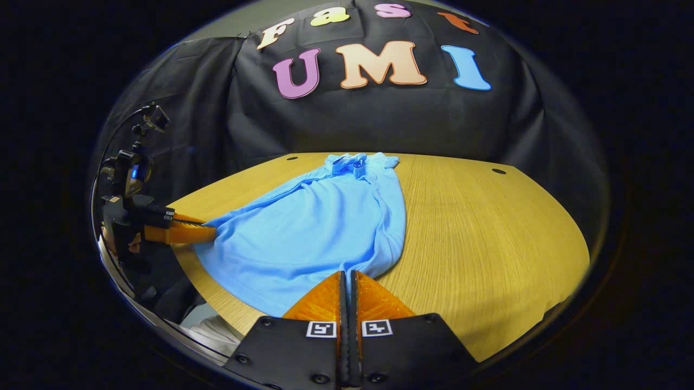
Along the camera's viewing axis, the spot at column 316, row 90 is 64.6 centimeters out.
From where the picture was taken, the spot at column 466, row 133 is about 53.2 centimeters away.
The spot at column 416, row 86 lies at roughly 51.3 centimeters from the camera.
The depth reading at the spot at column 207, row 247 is 19.2 centimeters.
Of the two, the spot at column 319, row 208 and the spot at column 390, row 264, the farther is the spot at column 319, row 208.
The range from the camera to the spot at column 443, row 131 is 56.8 centimeters.
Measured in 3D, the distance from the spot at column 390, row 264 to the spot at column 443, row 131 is 65.2 centimeters.
